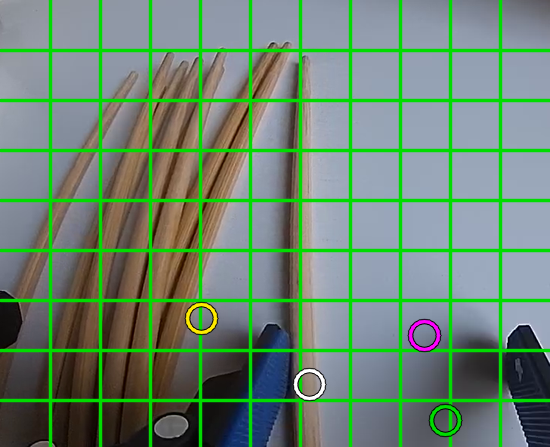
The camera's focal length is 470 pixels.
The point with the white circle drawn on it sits 12.1 centimetres from the camera.
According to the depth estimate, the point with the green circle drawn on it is 10.8 centimetres from the camera.
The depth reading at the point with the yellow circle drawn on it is 14.3 centimetres.
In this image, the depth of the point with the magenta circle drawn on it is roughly 12.3 centimetres.
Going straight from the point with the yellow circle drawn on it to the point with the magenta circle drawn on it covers 6.8 centimetres.
